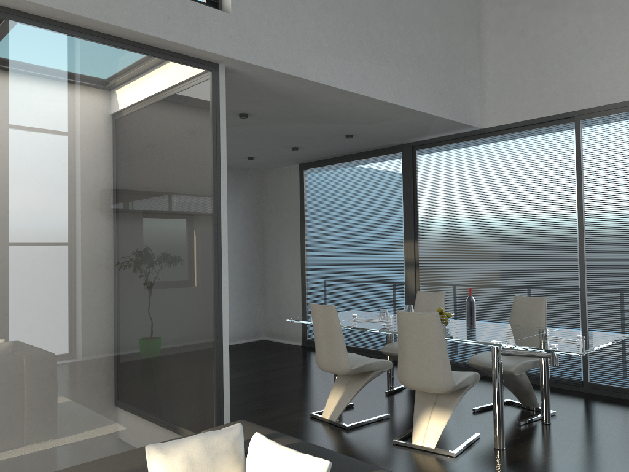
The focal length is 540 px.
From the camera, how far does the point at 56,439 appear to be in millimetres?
2974

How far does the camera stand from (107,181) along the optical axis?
3220 mm

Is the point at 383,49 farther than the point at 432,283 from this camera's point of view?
No

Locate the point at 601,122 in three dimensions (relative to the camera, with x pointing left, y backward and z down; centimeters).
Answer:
(-269, -510, -106)

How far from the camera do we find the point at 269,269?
8.63 m

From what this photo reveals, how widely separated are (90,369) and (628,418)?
4.07 meters

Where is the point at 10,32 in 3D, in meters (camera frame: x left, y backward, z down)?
(1.61, -2.88, -1.07)

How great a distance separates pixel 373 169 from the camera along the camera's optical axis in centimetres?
712

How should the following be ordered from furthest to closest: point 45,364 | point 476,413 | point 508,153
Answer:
point 508,153
point 476,413
point 45,364

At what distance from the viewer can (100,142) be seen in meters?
3.20

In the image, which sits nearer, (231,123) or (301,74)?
(301,74)

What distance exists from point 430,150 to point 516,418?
3.26 metres

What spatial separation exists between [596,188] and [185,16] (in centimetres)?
397

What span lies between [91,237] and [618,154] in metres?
4.53

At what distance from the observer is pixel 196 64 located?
366 cm

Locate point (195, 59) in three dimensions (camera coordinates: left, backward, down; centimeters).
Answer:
(80, -366, -119)

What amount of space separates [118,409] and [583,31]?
17.0 ft

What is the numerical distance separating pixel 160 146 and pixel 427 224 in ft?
12.7

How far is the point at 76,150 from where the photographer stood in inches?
122

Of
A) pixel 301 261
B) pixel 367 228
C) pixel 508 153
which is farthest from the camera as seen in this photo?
pixel 301 261

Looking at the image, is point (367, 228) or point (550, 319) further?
point (367, 228)

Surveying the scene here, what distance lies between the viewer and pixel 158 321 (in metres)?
3.41

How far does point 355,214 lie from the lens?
7332 mm
